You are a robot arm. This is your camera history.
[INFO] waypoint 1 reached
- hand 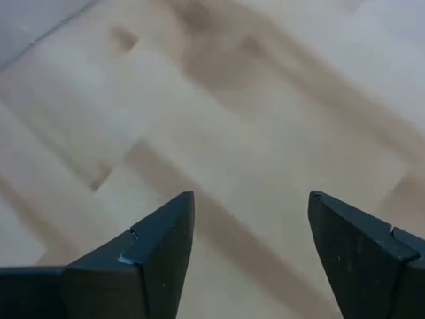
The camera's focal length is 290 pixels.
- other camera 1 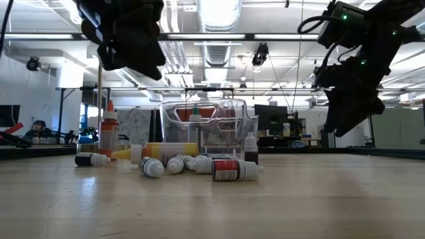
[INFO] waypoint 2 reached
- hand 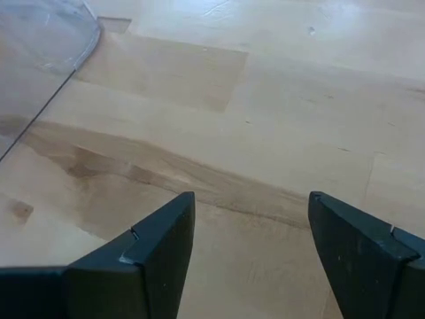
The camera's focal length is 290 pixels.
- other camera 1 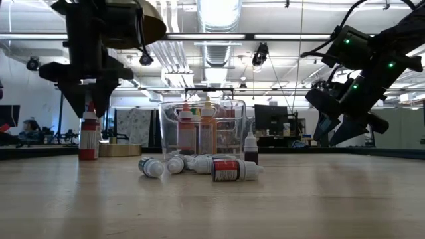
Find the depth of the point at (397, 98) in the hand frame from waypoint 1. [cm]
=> 15.2
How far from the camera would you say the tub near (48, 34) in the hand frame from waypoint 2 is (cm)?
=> 23.4
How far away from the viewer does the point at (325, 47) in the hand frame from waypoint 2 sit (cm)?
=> 16.2
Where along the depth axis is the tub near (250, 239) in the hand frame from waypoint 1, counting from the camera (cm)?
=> 15.8
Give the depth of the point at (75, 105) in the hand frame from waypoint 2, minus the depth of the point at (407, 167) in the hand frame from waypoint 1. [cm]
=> 5.4
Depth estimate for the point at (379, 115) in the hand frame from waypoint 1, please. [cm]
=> 15.3
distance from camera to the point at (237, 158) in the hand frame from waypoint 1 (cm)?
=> 16.5
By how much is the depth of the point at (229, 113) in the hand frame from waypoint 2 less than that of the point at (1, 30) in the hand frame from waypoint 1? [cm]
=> 3.9
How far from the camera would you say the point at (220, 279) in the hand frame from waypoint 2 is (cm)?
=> 13.7
